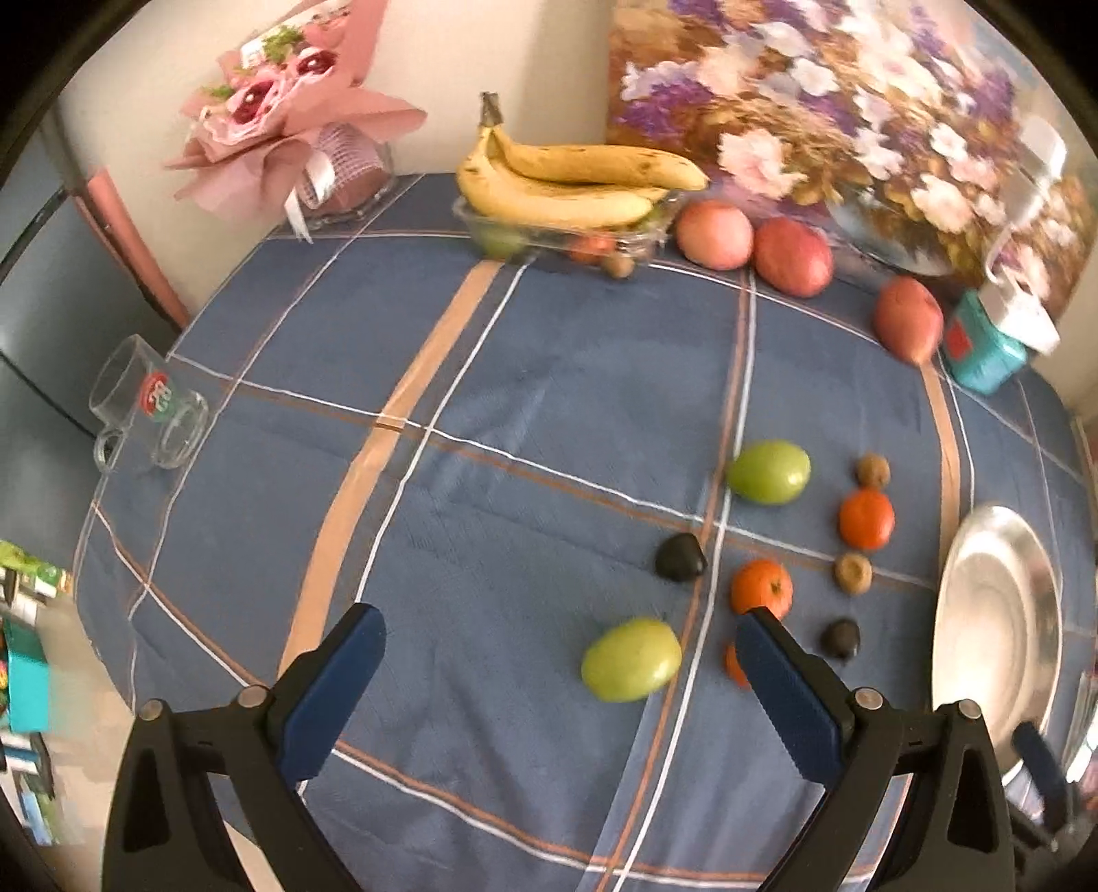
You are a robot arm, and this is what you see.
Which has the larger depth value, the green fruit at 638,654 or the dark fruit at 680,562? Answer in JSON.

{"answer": "dark fruit"}

